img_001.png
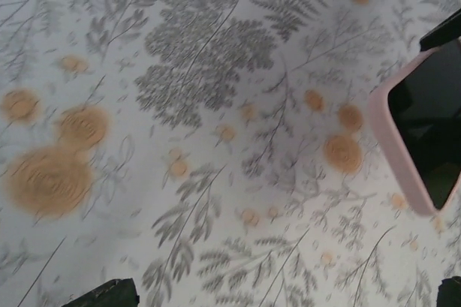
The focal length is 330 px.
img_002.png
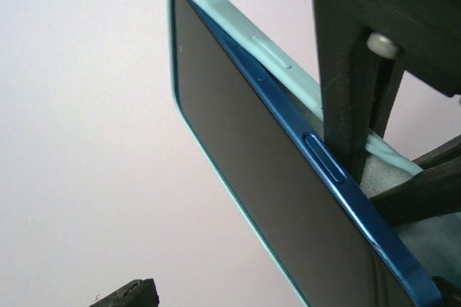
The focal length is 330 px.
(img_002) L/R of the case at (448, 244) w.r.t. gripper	right
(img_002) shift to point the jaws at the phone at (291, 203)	right 2 mm and up 17 mm
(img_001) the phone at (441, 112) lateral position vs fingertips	right 93 mm
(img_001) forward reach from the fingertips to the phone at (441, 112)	122 mm
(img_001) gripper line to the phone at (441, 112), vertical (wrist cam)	up 26 mm
